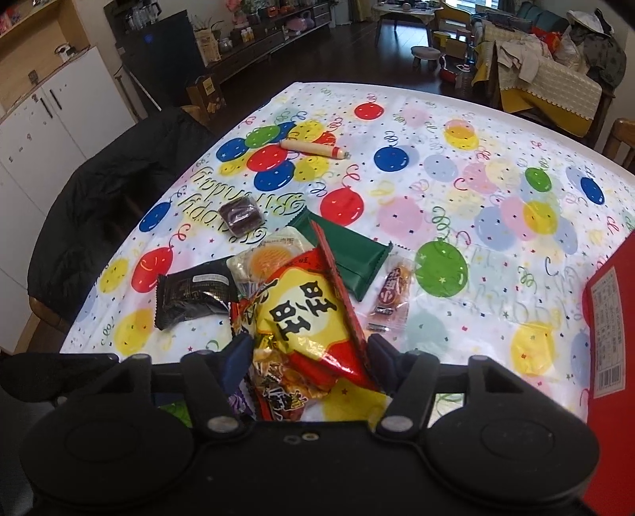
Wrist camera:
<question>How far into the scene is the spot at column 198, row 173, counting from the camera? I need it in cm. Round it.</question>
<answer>32</answer>
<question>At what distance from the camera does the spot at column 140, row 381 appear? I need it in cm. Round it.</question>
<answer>7</answer>
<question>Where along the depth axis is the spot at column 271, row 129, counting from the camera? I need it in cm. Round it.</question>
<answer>36</answer>
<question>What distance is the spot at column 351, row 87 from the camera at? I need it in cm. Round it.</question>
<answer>40</answer>
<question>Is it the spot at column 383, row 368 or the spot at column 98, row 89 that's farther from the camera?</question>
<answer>spot at column 98, row 89</answer>
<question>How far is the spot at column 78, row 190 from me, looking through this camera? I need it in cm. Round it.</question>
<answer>34</answer>
